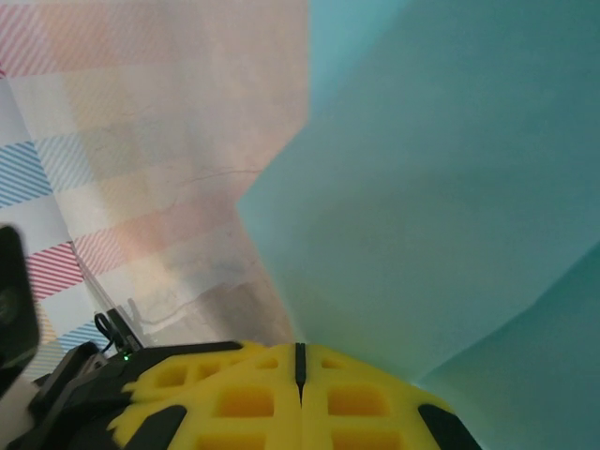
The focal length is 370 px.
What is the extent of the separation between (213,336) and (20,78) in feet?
1.224

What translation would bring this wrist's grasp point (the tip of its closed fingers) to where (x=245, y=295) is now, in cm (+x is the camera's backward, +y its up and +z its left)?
(-5.6, 0.7, 2.2)

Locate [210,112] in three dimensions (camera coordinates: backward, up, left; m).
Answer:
(-0.117, 0.036, 0.027)

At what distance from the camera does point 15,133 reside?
531 millimetres

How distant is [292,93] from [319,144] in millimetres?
14

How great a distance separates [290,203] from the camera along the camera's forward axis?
0.099 metres

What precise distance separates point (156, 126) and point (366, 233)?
4.49 inches

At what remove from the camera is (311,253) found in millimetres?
95

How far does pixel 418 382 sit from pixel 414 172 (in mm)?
49

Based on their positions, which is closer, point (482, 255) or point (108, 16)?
point (482, 255)

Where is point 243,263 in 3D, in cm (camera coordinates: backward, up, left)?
(-13.9, -1.4, 2.0)

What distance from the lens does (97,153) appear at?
24.7 cm

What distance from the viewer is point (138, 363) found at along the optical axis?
0.413ft

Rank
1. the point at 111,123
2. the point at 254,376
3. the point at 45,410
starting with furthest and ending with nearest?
the point at 111,123
the point at 45,410
the point at 254,376

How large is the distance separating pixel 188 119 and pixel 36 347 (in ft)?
0.292

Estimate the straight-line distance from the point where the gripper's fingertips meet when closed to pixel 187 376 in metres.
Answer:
0.045

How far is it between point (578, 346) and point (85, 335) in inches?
31.37

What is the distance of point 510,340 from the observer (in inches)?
2.58

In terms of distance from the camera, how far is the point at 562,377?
0.062 m

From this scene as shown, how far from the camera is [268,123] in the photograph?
97 mm

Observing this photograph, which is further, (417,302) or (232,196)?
(232,196)

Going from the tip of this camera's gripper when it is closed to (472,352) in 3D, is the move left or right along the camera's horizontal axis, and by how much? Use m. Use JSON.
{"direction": "right", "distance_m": 0.033}

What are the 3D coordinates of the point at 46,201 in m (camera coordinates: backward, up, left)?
(-0.583, 0.040, 0.398)

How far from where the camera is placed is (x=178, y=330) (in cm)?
25.6

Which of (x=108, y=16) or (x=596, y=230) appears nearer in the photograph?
(x=596, y=230)

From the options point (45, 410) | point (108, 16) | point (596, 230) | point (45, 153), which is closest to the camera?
point (596, 230)

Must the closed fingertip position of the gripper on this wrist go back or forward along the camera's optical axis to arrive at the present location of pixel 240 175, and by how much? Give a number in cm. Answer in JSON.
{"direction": "forward", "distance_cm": 2.5}
